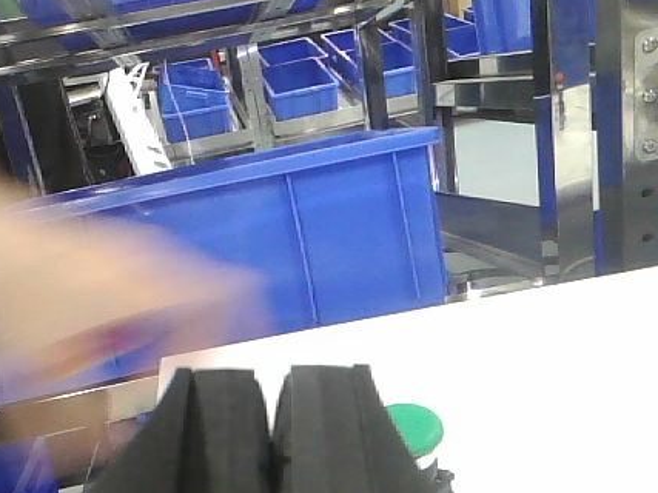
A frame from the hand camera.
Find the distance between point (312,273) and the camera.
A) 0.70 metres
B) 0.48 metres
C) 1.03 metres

A) 0.70 metres

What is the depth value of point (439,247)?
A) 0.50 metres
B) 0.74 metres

B) 0.74 metres

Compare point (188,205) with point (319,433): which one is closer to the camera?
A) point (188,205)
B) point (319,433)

B) point (319,433)

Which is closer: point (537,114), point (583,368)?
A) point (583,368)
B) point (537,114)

A) point (583,368)

